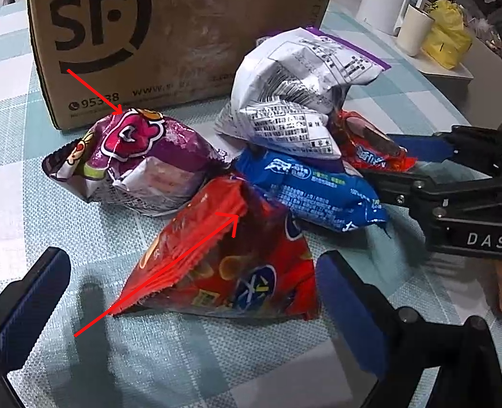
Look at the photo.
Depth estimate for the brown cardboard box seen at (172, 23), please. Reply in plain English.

The distance between the lens and the brown cardboard box seen at (172, 23) is 16.3 cm.

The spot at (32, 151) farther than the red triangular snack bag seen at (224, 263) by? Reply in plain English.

The difference in camera distance, the spot at (32, 151) minus the red triangular snack bag seen at (224, 263), is 5.7 cm.

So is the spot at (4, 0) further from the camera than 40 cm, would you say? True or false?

true

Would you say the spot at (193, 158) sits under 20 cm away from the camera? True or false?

true

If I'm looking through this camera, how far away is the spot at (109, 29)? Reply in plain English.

Measured from the camera, the spot at (109, 29) is 14.0 cm away.

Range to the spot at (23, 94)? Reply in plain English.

The camera's distance to the spot at (23, 94) comes out to 19.8 cm.

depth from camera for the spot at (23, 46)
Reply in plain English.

The depth of the spot at (23, 46) is 23.5 cm.

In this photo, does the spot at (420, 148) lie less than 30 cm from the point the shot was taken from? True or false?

true

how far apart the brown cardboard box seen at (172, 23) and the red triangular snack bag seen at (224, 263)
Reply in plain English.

Measured in 3D, the distance from the brown cardboard box seen at (172, 23) to the red triangular snack bag seen at (224, 263) is 15.5 cm.

